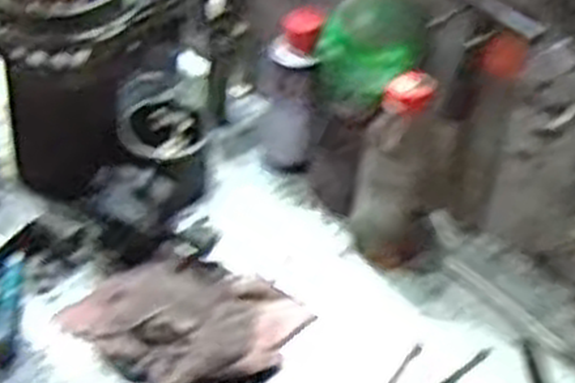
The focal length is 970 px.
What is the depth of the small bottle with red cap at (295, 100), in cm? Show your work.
Edges: (298, 7), (280, 173)
Real size ~ 15.9 cm
Apparent size = sqrt((298 - 280)**2 + (173 - 7)**2) = 167 px
Depth = focal length * real size / apparent size = 970 * 15.9 / 167 = 92.4 cm
